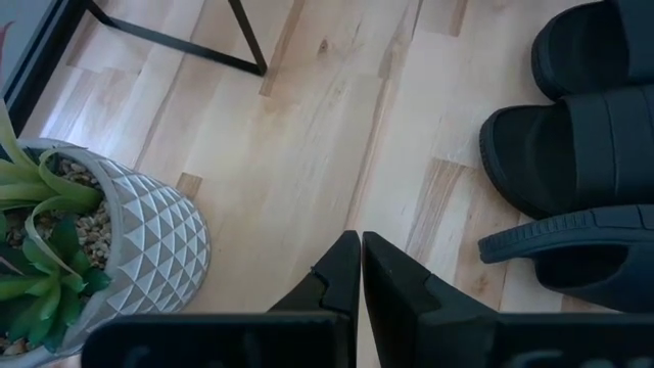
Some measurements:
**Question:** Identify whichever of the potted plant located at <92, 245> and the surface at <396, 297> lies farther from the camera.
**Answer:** potted plant located at <92, 245>

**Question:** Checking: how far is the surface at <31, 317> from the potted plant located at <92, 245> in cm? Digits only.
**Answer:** 4.1

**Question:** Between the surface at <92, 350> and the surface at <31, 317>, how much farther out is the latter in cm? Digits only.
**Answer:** 12.1

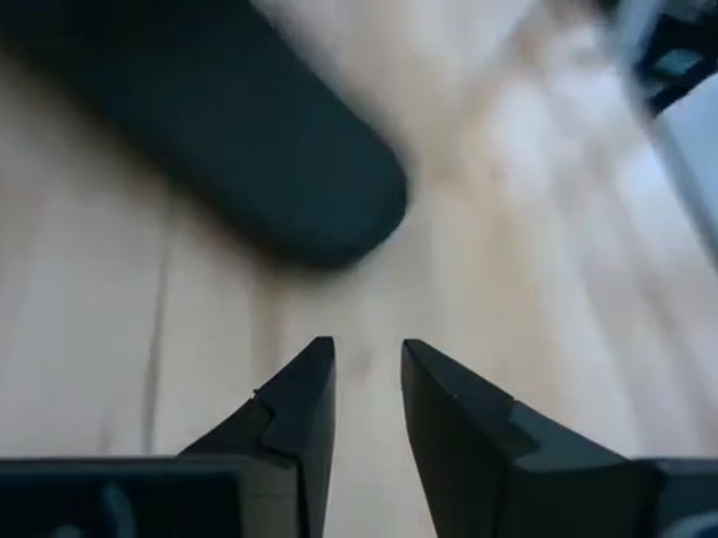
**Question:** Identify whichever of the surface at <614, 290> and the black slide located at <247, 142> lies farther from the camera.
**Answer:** surface at <614, 290>

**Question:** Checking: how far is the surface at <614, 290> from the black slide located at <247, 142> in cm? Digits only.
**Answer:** 21.5

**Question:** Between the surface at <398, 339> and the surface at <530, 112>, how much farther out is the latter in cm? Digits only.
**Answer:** 12.7

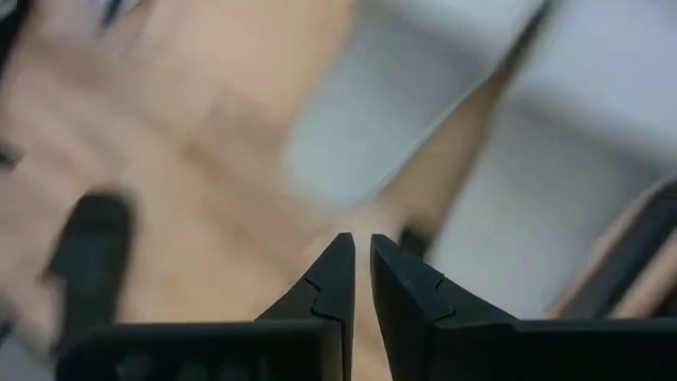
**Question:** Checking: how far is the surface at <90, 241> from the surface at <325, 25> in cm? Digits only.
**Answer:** 41.2

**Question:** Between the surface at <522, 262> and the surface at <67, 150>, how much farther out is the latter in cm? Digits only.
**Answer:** 15.6

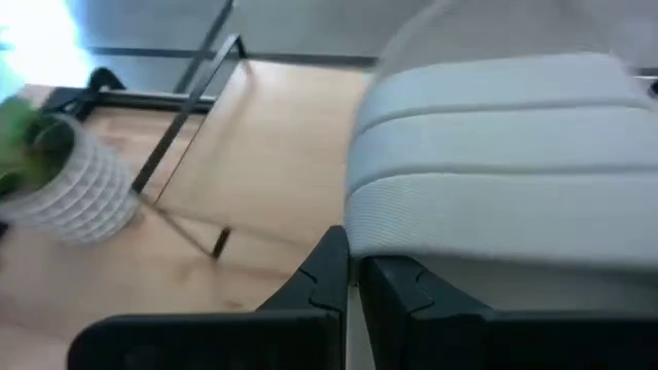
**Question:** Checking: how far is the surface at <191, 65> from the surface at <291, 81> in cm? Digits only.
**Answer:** 171.3

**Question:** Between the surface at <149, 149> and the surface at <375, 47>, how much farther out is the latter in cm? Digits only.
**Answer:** 124.6

